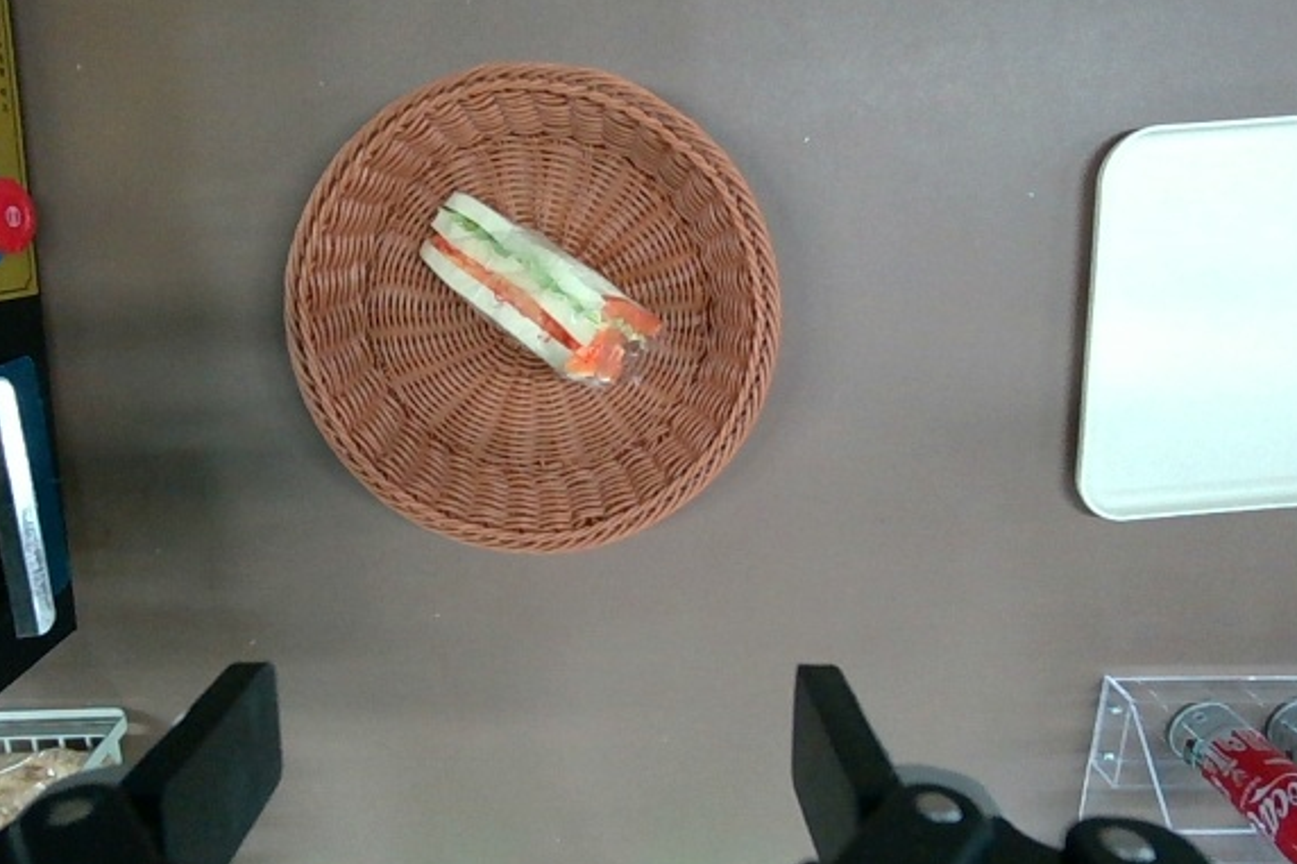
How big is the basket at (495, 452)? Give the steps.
True size ≈ 29.1 cm
Edges: (286, 308), (778, 308)
Apparent size = 778 − 286 = 492 px
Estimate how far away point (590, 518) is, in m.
0.563
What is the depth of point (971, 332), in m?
0.587
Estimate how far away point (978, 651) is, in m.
0.649
